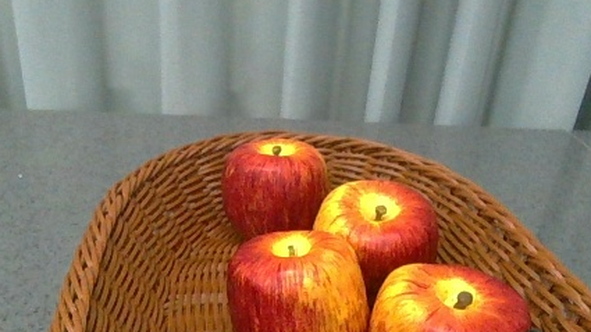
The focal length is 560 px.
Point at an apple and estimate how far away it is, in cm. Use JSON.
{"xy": [298, 297], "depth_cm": 24.8}
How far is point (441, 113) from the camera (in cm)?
65.0
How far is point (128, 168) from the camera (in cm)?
52.2
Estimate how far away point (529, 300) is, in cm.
27.2
